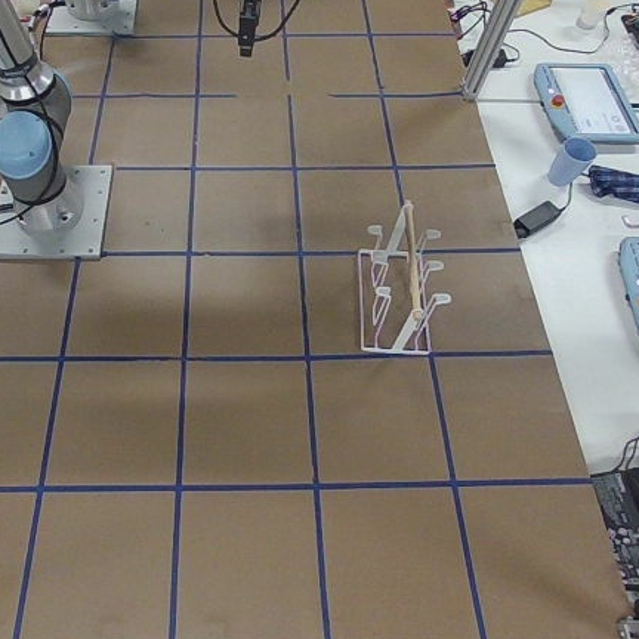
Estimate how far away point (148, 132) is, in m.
1.353
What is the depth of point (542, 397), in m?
1.014
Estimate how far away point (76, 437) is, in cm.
98.8
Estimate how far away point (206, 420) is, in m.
1.001
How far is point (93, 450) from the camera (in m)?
0.977
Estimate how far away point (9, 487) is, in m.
0.947
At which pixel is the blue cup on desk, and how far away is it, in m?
(577, 153), 1.312 m
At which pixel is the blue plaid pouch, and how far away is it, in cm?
(630, 188), 131.0 cm
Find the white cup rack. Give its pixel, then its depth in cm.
(394, 296), 111.8 cm
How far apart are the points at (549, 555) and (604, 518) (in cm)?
12.6
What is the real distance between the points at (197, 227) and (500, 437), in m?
0.730
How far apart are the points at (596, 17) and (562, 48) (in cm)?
13.5
